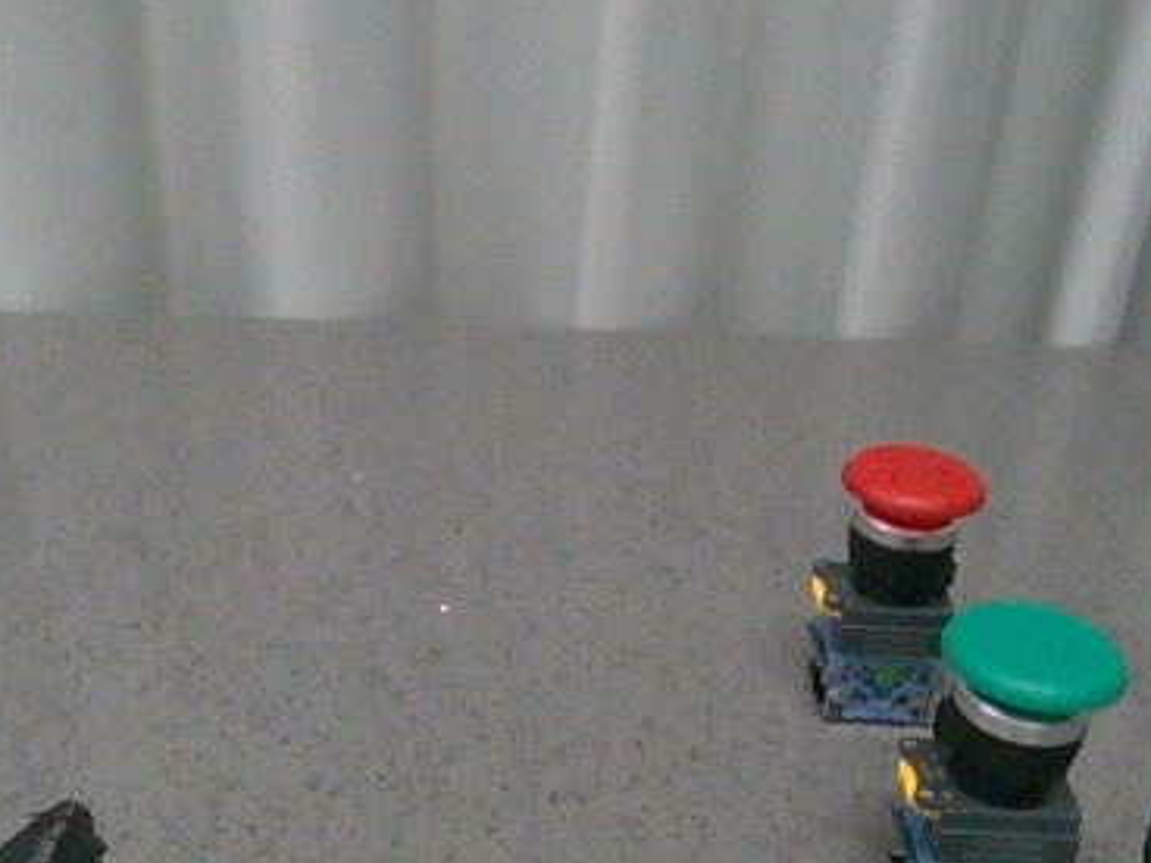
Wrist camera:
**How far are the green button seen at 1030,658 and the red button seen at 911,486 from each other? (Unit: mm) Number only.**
89

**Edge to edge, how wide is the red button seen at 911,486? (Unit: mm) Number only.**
36

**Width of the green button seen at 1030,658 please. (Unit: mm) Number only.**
35

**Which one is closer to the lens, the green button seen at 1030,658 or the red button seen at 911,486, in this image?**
green button

